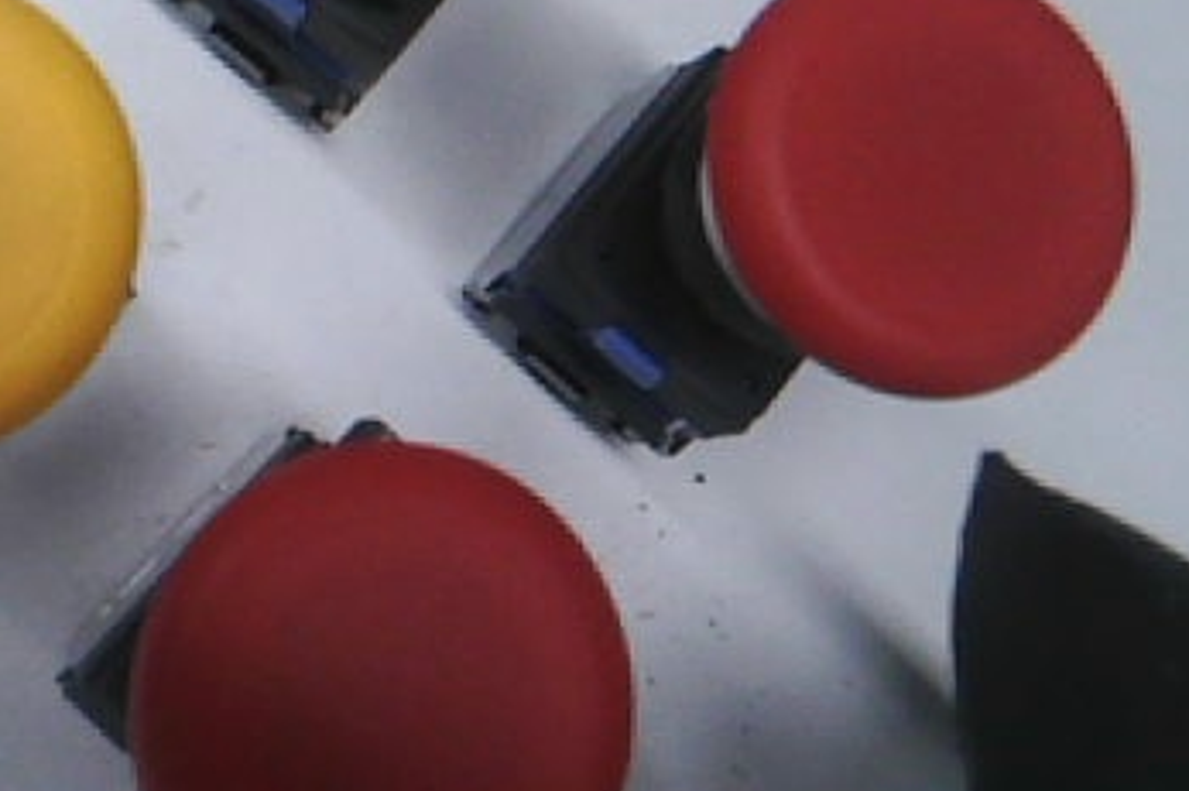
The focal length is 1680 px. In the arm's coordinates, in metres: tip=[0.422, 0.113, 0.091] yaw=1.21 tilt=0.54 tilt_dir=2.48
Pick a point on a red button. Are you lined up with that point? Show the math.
Red button: at (385, 672)
Where the gripper would land: (353, 694)
Error right in the picture ≈ 0.002 m
Error up in the picture ≈ 0.002 m
Picture right, in the arm's axes = (cos(yaw), sin(yaw)) = (cos(1.21), sin(1.21)) = (0.353, 0.936)
Picture up, in the arm's axes = (-sin(yaw), cos(yaw)) = (-0.936, 0.353)
Move = error right × picture right + error up × picture up = 0.002 × (0.353, 0.936) + 0.002 × (-0.936, 0.353) = (-0.001, 0.003) m
New position = tip + move = (0.422, 0.113) + (-0.001, 0.003) = (0.421, 0.116) m
Distance to move = √((-0.001)² + 0.003²) = 0.003 m
Lined up (within 0.02 m)? 0.003 < 0.02, so yes
